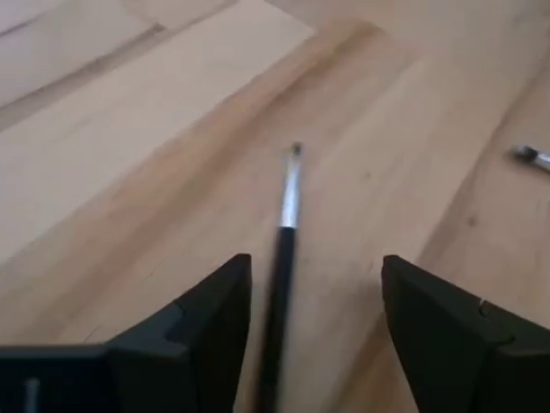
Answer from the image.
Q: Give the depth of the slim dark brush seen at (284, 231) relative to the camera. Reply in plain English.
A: The z-distance from the camera to the slim dark brush seen at (284, 231) is 122 millimeters.
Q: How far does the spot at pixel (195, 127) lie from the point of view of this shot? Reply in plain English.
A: Measured from the camera, the spot at pixel (195, 127) is 141 millimeters away.
